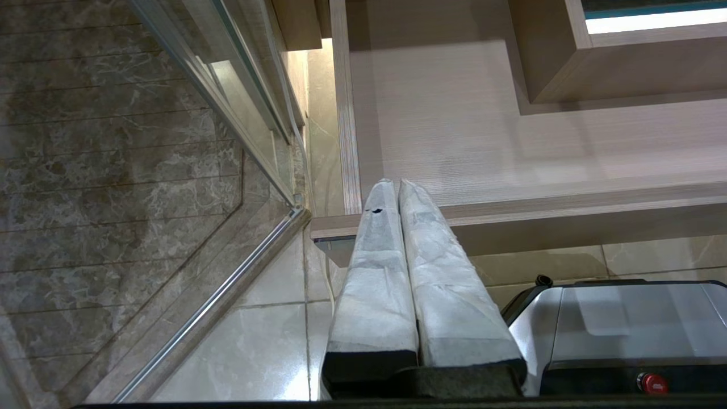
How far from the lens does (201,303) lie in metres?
0.662

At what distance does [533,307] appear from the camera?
1.530 ft

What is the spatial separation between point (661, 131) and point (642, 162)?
0.058m

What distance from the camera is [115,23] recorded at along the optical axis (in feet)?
2.740

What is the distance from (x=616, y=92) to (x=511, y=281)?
369 mm

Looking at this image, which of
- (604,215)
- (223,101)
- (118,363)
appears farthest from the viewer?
(118,363)

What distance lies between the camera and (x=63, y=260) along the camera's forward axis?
0.696 meters

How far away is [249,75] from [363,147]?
0.190 m

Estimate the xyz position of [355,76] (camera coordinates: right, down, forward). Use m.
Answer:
(-0.010, -0.194, 0.526)

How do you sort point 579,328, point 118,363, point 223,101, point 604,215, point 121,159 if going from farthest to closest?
point 121,159, point 118,363, point 579,328, point 223,101, point 604,215

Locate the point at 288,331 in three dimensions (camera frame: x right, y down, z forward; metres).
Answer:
(-0.135, 0.220, 0.682)

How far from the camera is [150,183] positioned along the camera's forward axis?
734mm

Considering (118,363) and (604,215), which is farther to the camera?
(118,363)

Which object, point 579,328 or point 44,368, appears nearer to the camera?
point 579,328

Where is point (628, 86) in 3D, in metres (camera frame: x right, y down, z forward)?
(0.360, -0.171, 0.493)

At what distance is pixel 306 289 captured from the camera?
0.703 m

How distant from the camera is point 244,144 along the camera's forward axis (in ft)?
1.368

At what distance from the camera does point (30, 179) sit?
2.435ft

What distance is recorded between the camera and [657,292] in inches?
18.37

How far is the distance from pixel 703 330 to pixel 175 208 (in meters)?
0.844

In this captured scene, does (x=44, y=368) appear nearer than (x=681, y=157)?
No

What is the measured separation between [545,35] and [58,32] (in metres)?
1.005

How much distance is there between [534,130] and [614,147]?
110mm
